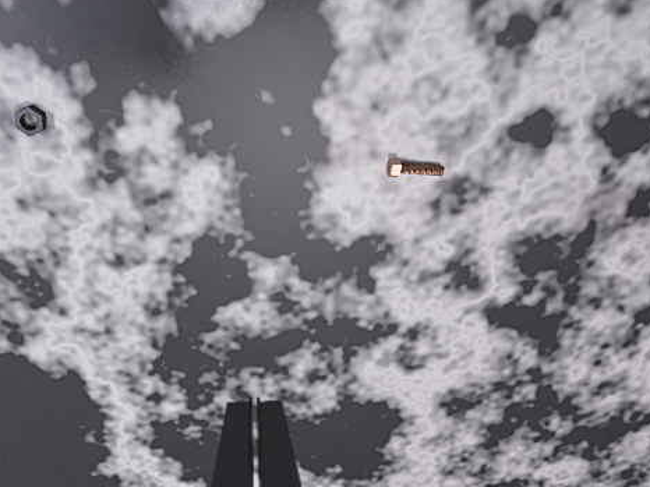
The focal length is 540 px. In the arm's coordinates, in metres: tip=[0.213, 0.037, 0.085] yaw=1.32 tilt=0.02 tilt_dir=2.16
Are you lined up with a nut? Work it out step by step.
Nut: pixel (27, 127)
Where the gripper would land: (244, 157)
Gap right in the image ≈ -0.107 m
Gap up in the image ≈ 0.019 m
Image right, in the arm's axes = (cos(yaw), sin(yaw)) = (cos(1.32), sin(1.32)) = (0.248, 0.969)
Image up, in the arm's axes = (-sin(yaw), cos(yaw)) = (-0.969, 0.248)
Move = gap right × image right + gap up × image up = -0.107 × (0.248, 0.969) + 0.019 × (-0.969, 0.248) = (-0.045, -0.099) m
New position = tip + move = (0.213, 0.037) + (-0.045, -0.099) = (0.168, -0.062) m
Distance to move = √((-0.045)² + (-0.099)²) = 0.109 m
Lined up (within 0.02 m)? 0.109 ≥ 0.02, so no
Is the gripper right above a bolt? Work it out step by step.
Bolt: pixel (412, 168)
Where the gripper would land: (244, 157)
Gap right in the image ≈ 0.086 m
Gap up in the image ≈ -0.006 m
Image right, in the arm's axes = (cos(yaw), sin(yaw)) = (cos(1.32), sin(1.32)) = (0.248, 0.969)
Image up, in the arm's axes = (-sin(yaw), cos(yaw)) = (-0.969, 0.248)
Move = gap right × image right + gap up × image up = 0.086 × (0.248, 0.969) + (-0.006) × (-0.969, 0.248) = (0.027, 0.082) m
New position = tip + move = (0.213, 0.037) + (0.027, 0.082) = (0.240, 0.119) m
Distance to move = √(0.027² + 0.082²) = 0.086 m
Lined up (within 0.02 m)? 0.086 ≥ 0.02, so no
